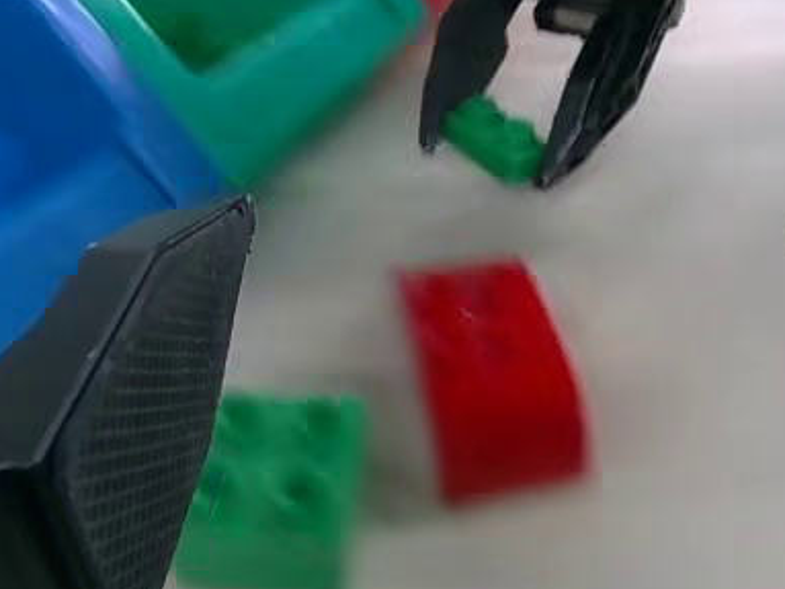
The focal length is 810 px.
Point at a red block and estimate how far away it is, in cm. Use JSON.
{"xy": [501, 390], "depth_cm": 16.2}
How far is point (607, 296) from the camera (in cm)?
20.9
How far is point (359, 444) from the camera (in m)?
0.15
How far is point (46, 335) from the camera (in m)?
0.07
